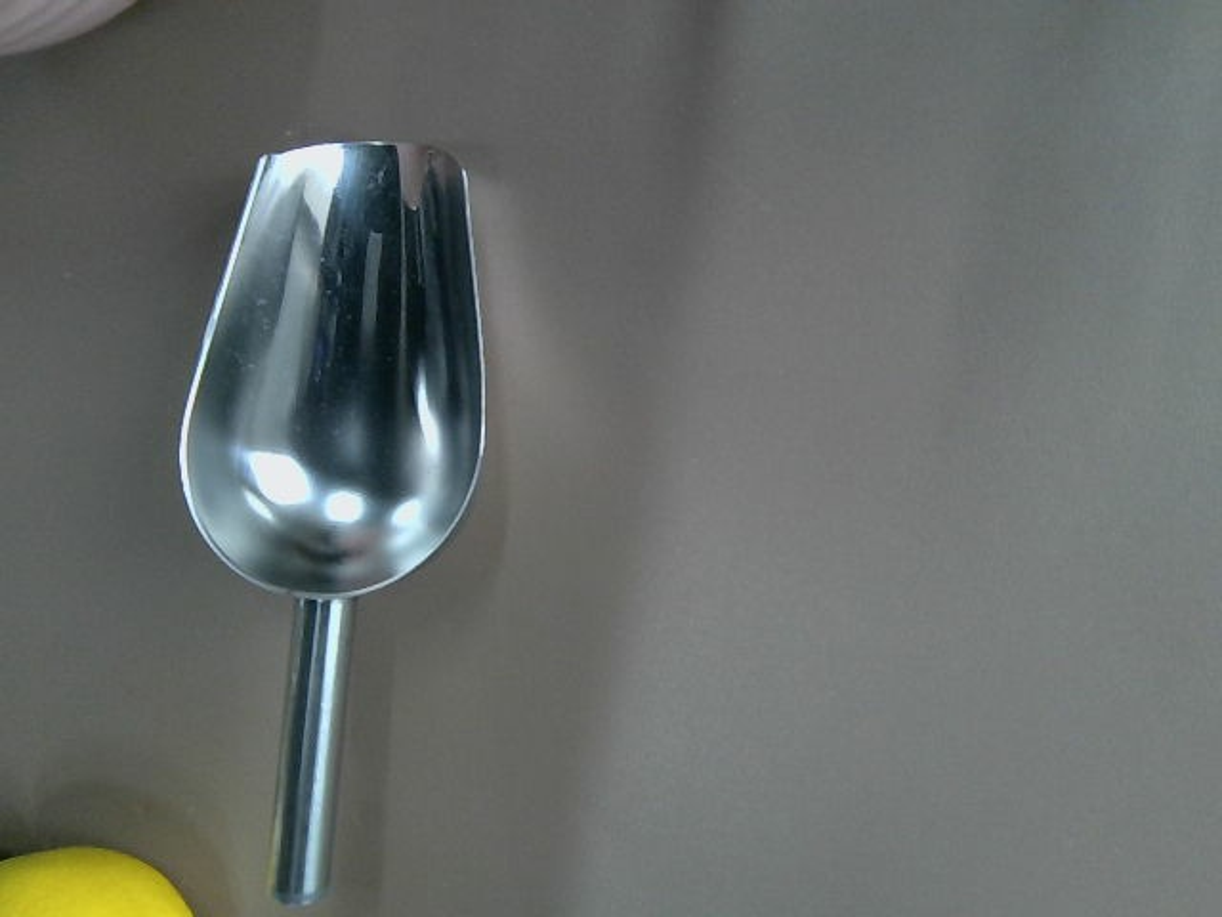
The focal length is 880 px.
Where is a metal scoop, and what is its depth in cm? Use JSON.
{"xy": [333, 425], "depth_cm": 28.4}
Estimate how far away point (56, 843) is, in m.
0.347
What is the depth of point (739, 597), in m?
0.292
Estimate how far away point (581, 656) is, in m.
0.303
